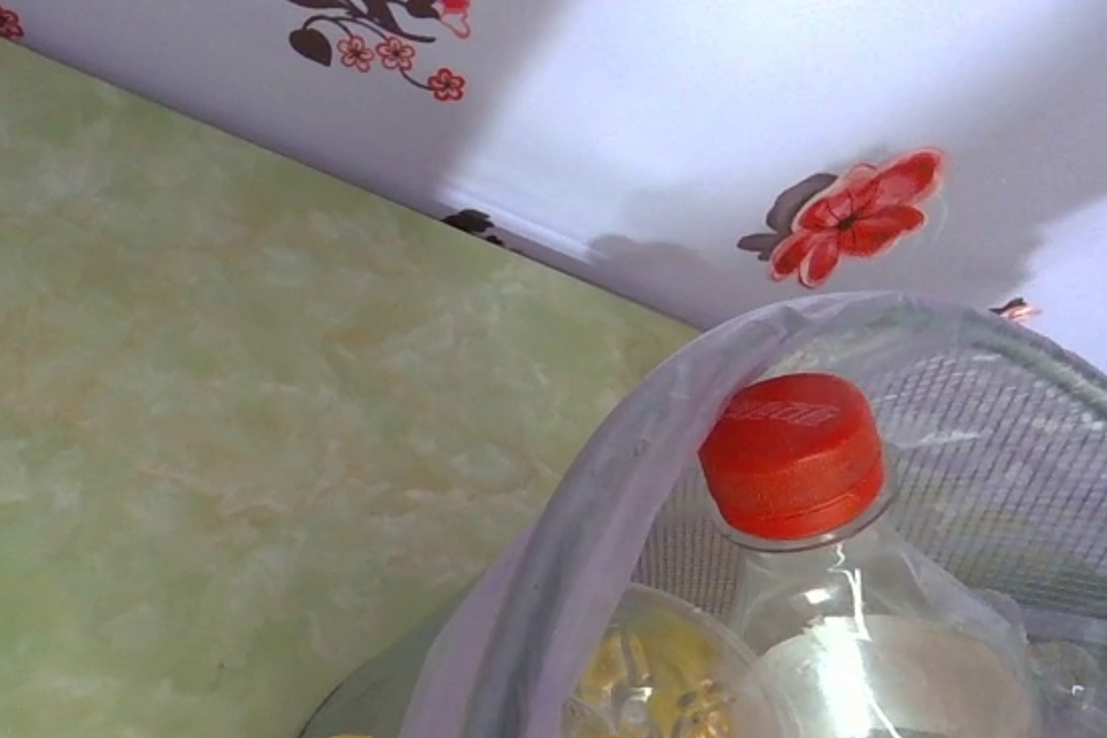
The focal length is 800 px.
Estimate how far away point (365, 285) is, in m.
0.46
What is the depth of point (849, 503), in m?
0.14
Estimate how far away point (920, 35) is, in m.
0.38
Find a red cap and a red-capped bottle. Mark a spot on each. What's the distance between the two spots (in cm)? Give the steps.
Red cap: pixel (793, 456), depth ≈ 13.3 cm
Red-capped bottle: pixel (904, 680), depth ≈ 14.7 cm
Gap across the image ≈ 4.9 cm
Depth gap = 14.7 - 13.3 = 1.4 cm
Distance = sqrt(gap across the image^2 + depth gap^2) = sqrt(4.9^2 + 1.4^2) = 5.1 cm
